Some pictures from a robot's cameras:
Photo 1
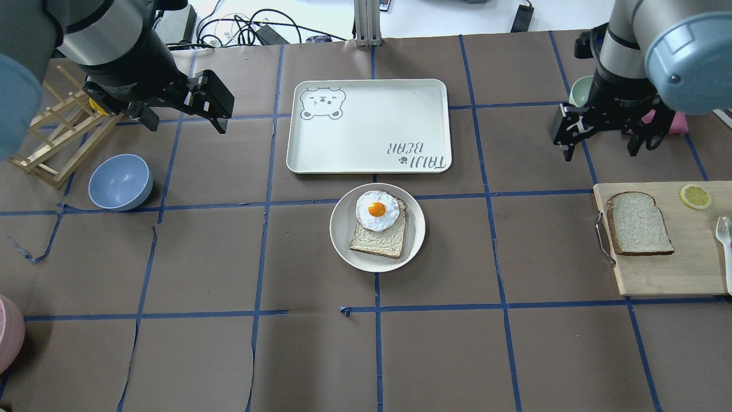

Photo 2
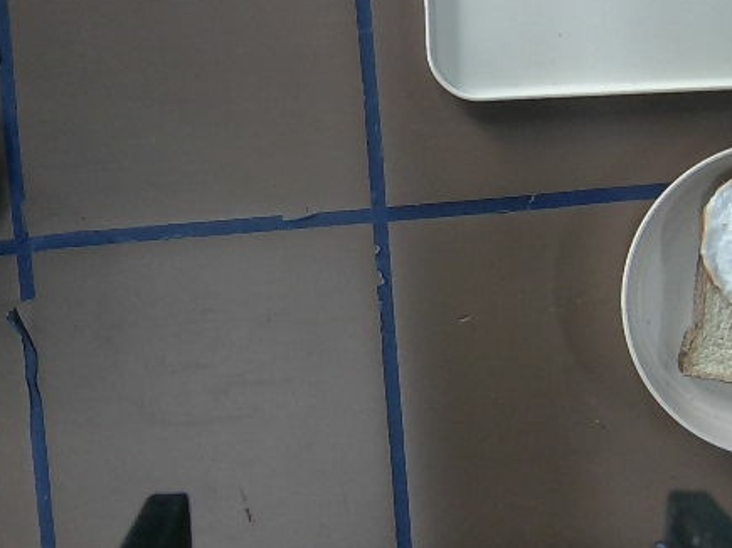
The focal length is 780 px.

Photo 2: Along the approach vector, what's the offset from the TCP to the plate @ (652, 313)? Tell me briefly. Estimated 34.4 cm.
